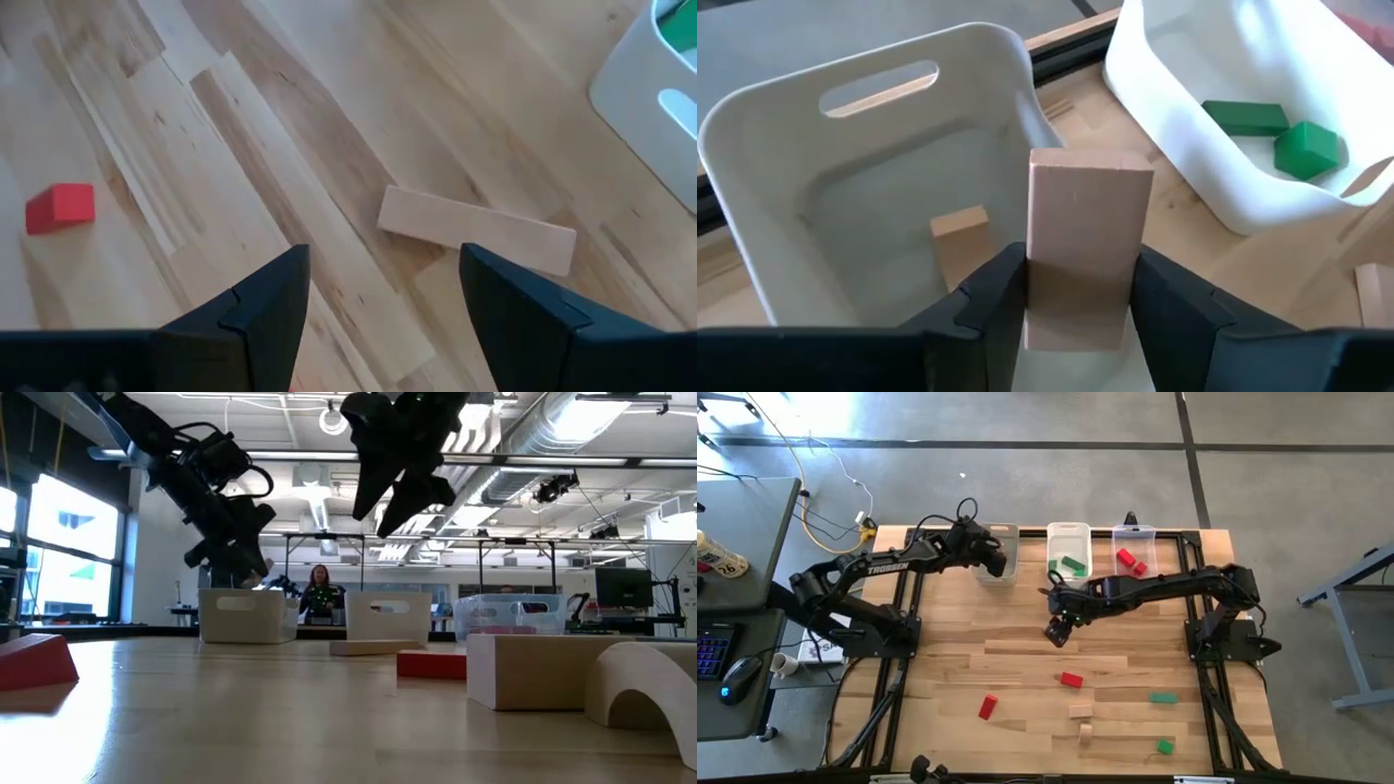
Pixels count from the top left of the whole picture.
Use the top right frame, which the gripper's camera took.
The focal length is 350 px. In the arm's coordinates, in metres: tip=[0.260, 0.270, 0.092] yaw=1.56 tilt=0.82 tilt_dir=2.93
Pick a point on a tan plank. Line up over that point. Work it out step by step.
Tan plank: at (1085, 245)
Where the gripper would land: (1080, 261)
Gap right in the image ≈ -0.004 m
Gap up in the image ≈ -0.002 m
Image right, in the arm's axes = (cos(yaw), sin(yaw)) = (cos(1.56), sin(1.56)) = (0.011, 1.000)
Image up, in the arm's axes = (-sin(yaw), cos(yaw)) = (-1.000, 0.011)
Move = gap right × image right + gap up × image up = -0.004 × (0.011, 1.000) + (-0.002) × (-1.000, 0.011) = (0.002, -0.004) m
Target = tip + move = (0.260, 0.270) + (0.002, -0.004) = (0.262, 0.266) m
Distance to move = √(0.002² + (-0.004)²) = 0.004 m
Lined up to begin with (within 0.02 m)? 0.004 < 0.02, so yes
